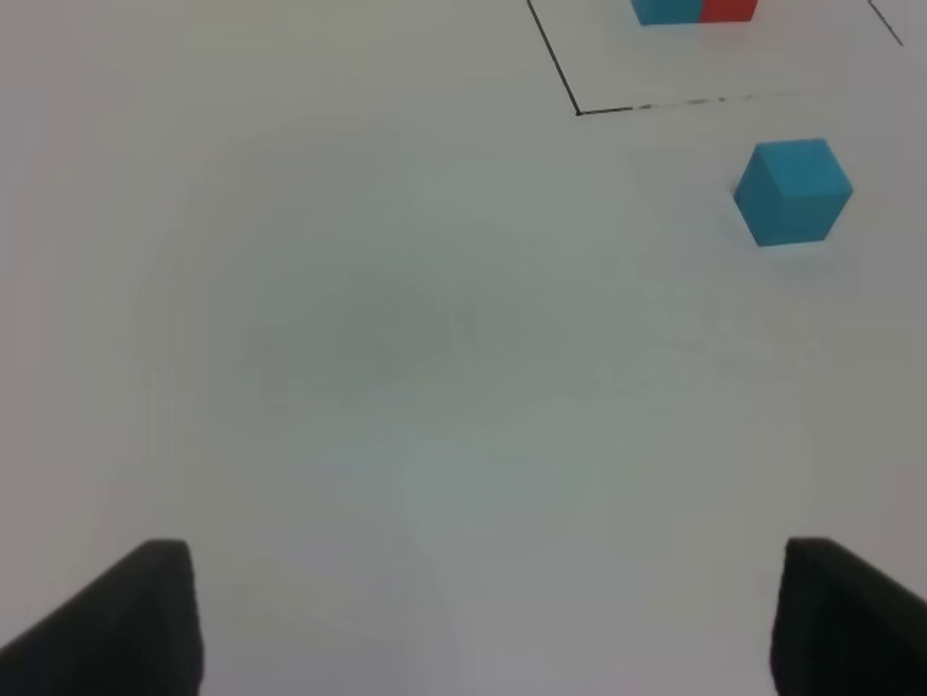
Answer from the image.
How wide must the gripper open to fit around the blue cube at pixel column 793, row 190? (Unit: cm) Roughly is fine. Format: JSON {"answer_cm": 6}
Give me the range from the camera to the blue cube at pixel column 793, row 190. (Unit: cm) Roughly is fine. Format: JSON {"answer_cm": 44}
